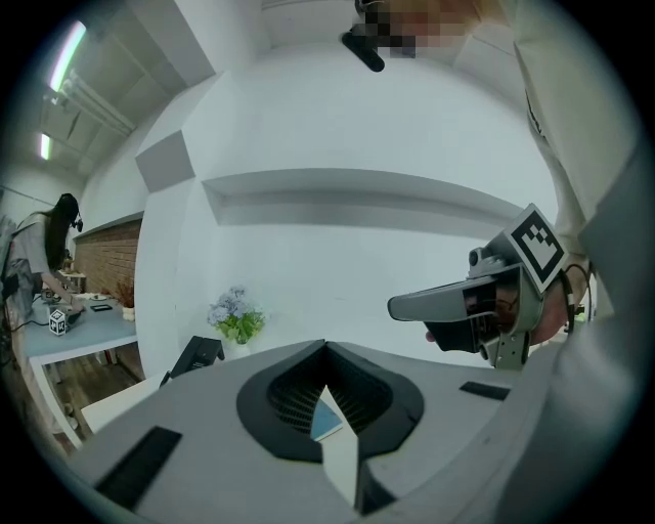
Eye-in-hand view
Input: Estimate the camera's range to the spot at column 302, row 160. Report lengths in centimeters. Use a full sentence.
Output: The spot at column 302, row 160 lies at roughly 46.0 cm from the camera.
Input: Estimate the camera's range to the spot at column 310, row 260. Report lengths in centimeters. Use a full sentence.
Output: The spot at column 310, row 260 lies at roughly 59.7 cm from the camera.
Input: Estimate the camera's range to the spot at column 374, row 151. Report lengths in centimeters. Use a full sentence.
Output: The spot at column 374, row 151 lies at roughly 44.9 cm from the camera.
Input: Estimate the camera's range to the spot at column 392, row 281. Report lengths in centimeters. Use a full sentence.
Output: The spot at column 392, row 281 lies at roughly 57.8 cm from the camera.
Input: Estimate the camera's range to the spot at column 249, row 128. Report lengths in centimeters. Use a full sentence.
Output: The spot at column 249, row 128 lies at roughly 48.7 cm from the camera.
